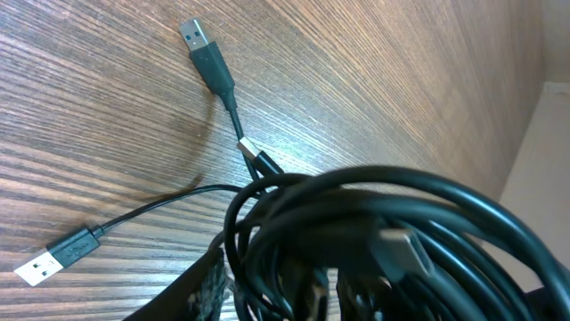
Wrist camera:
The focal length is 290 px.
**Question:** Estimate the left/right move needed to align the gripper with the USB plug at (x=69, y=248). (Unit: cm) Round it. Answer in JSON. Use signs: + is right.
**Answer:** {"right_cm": -10}

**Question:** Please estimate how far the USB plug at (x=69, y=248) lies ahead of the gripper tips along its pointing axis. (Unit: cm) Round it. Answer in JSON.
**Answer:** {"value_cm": 3}

